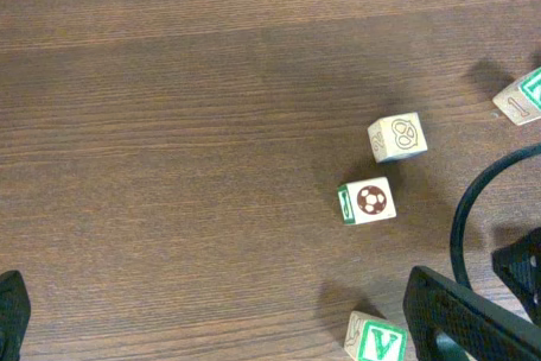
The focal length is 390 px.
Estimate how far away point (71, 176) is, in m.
0.32
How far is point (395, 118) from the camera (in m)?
0.29
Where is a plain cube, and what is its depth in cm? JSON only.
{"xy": [396, 133], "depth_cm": 29.0}
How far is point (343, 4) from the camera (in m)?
0.35
